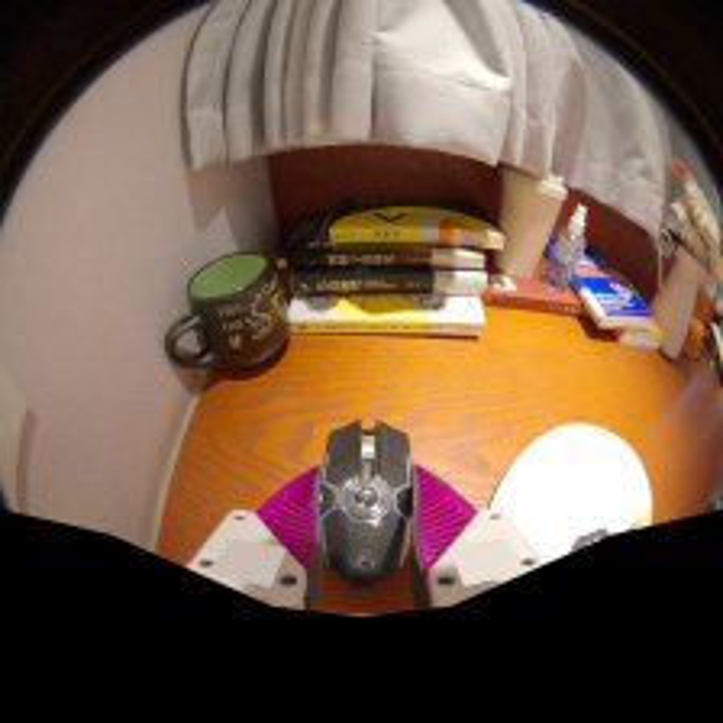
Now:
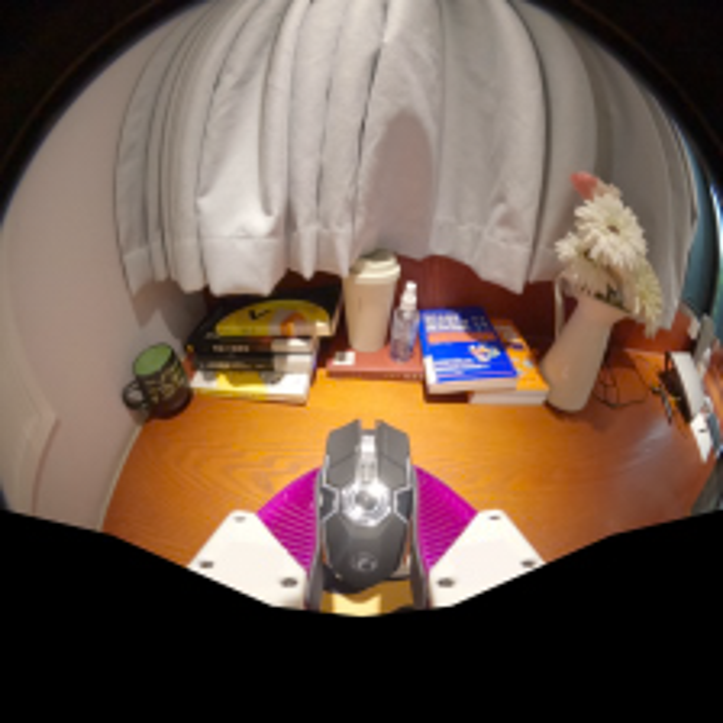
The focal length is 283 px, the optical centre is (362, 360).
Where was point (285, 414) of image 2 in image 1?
[459, 353]
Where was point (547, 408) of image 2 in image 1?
[659, 353]
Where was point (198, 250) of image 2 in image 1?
[371, 86]
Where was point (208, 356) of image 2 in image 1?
[317, 273]
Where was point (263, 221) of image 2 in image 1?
[493, 77]
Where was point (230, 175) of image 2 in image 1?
[426, 27]
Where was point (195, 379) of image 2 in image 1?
[293, 309]
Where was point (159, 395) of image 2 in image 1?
[245, 333]
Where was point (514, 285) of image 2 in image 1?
[653, 231]
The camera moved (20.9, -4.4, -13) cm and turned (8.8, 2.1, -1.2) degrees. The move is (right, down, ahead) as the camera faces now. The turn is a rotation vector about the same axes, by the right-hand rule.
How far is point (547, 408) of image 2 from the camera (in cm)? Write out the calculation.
Same point in image 1: (659, 353)
Lens distortion: too large to triangulate
Estimated depth ≈ 42.4 cm
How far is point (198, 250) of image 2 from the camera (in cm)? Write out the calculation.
Same point in image 1: (371, 86)
Lens distortion: too large to triangulate
Estimated depth ≈ 28.5 cm
